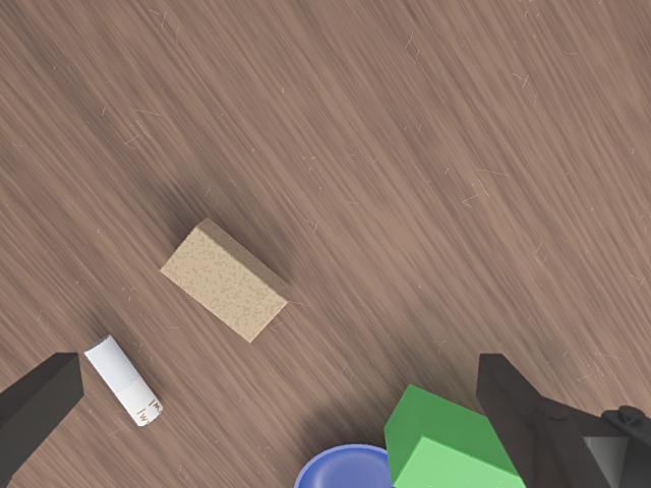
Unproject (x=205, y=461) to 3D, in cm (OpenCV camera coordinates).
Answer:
(-9.7, 17.7, 38.1)

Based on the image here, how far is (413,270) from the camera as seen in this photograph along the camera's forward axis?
334mm

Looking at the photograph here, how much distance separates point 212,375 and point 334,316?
10.7cm

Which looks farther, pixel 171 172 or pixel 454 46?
pixel 171 172

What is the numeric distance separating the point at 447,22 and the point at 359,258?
16.2 cm

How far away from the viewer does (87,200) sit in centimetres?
32.9

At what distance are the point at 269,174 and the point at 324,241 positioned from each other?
2.38 inches

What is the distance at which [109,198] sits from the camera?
32.8 centimetres

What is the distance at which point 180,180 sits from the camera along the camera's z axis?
32.3 centimetres

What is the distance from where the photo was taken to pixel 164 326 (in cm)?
35.2

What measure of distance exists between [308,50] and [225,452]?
1.021ft

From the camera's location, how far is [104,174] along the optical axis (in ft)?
1.062

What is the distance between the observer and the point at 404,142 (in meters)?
0.311

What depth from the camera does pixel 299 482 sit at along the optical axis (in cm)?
36.0

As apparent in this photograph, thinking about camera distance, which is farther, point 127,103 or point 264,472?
point 264,472

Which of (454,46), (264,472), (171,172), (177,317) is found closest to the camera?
(454,46)

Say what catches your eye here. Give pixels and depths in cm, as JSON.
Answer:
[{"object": "battery", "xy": [124, 380], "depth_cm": 34.3}, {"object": "box", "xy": [227, 280], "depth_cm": 31.0}, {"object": "block", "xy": [444, 446], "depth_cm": 30.0}]

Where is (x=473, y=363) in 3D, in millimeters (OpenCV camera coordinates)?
(111, 90, 351)
